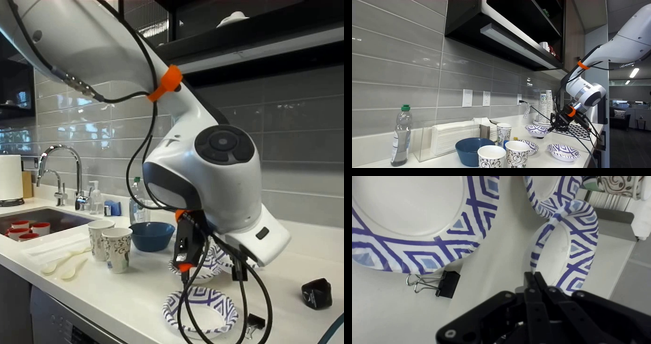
the binder clip near 448,284 distance from lens: 0.21 m
closer one (point 376,329, point 352,270): point 352,270
the binder clip near 448,284 to point 584,292 dist: 0.15 m
camera distance difference point 381,333 vs point 386,215: 0.03 m
range to point 404,300: 0.19 m
